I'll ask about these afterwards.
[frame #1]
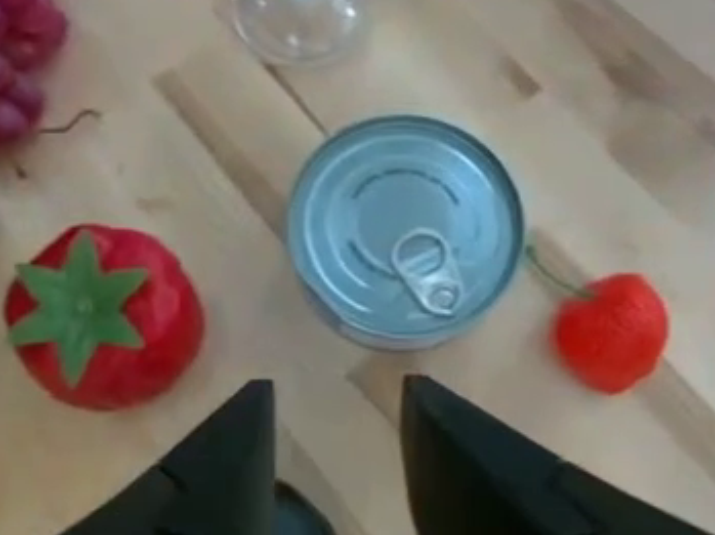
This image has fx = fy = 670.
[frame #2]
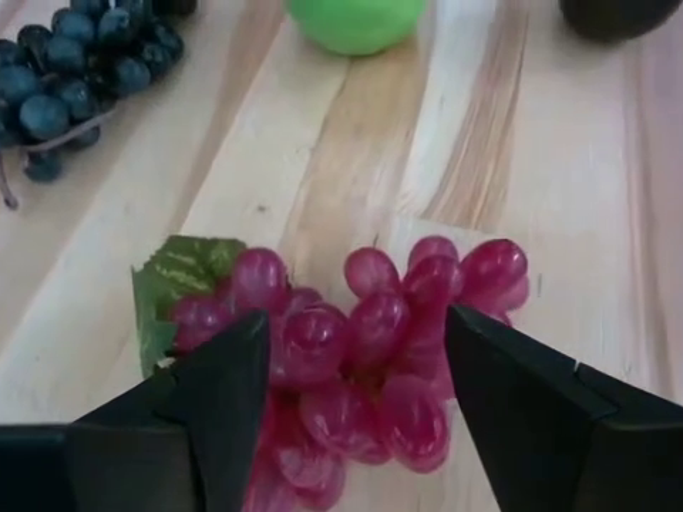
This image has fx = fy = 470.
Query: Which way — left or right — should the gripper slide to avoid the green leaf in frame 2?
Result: Right.
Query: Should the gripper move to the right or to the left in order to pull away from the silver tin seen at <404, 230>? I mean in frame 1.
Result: Left.
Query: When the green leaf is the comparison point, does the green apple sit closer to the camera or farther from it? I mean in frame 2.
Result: Farther.
